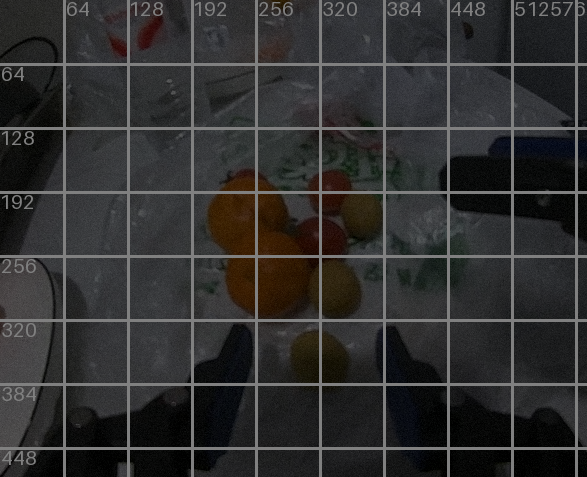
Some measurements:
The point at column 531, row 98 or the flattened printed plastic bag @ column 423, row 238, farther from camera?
The point at column 531, row 98.
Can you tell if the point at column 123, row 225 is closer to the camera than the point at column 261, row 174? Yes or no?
Yes.
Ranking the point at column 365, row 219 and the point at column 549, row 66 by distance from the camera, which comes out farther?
The point at column 549, row 66.
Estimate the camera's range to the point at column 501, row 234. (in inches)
6.6 in.
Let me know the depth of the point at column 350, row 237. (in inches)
7.6 in.
